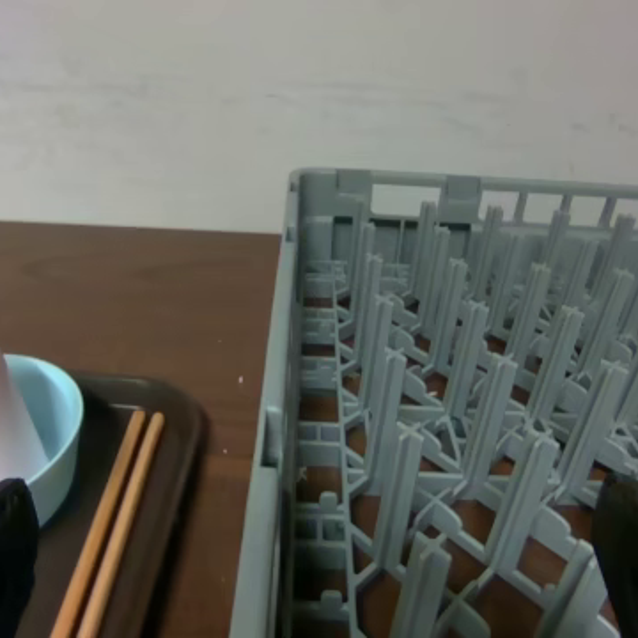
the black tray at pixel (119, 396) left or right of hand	Left.
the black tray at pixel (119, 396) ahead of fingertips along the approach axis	24.1 cm.
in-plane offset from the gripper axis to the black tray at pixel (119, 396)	Left 11.8 cm, down 12.8 cm.
